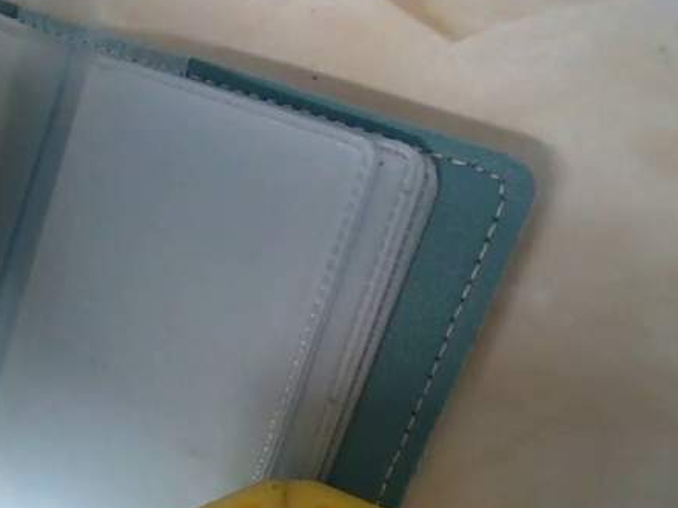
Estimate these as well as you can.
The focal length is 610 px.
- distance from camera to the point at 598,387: 3.3 inches.
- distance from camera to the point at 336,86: 3.8 inches.
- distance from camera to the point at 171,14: 4.2 inches.
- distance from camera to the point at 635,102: 3.3 inches.
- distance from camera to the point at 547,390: 3.4 inches.
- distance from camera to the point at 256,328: 3.5 inches.
